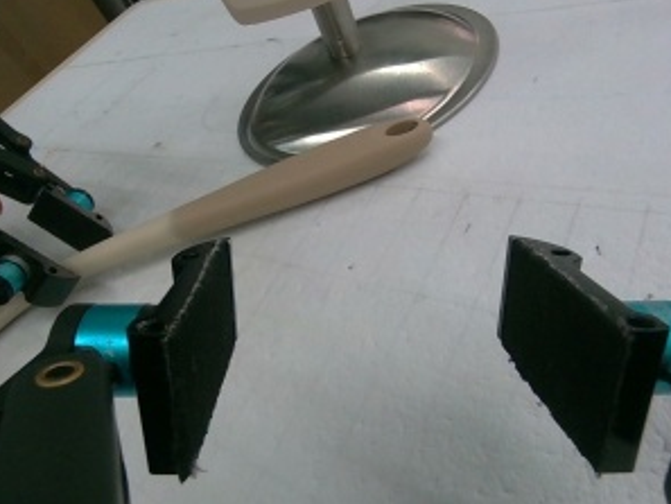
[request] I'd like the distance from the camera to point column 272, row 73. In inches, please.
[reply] approximately 12 inches
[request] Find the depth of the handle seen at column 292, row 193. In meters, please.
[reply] approximately 0.21 meters
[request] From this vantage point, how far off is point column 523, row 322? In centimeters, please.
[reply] approximately 9 centimeters
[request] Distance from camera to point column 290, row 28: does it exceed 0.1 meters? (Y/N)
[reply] Y
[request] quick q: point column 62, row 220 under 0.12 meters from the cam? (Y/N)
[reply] N
